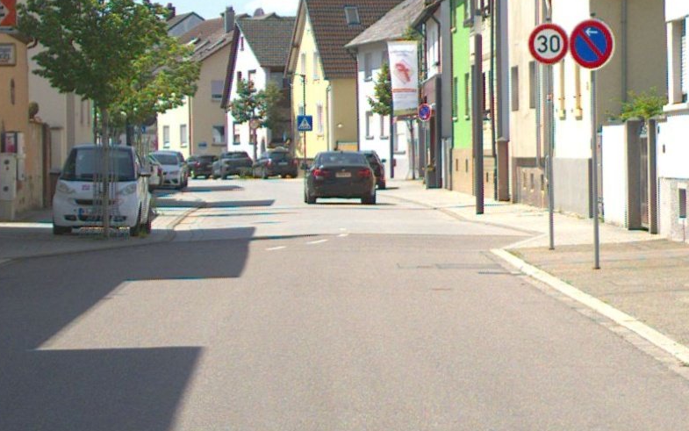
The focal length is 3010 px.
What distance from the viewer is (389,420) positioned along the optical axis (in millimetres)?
16649

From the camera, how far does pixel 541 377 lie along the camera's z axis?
19.5m

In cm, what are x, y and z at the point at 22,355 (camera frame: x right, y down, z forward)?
(-236, 102, 2215)

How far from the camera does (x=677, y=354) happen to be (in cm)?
2181

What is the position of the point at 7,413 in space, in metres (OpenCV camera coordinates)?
(-1.93, 1.13, 17.35)

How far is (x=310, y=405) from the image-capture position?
57.6 feet

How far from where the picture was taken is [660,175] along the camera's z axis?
50.5m

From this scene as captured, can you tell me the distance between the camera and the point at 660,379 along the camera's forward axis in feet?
63.8

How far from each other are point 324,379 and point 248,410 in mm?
2145

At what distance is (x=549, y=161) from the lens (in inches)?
2917

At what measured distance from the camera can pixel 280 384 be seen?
1888 centimetres

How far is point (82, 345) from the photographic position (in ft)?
75.6

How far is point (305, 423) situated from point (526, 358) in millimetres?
5281

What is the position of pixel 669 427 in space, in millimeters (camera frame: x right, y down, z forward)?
(1763, 1146, 16285)

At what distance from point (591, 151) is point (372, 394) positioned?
151ft
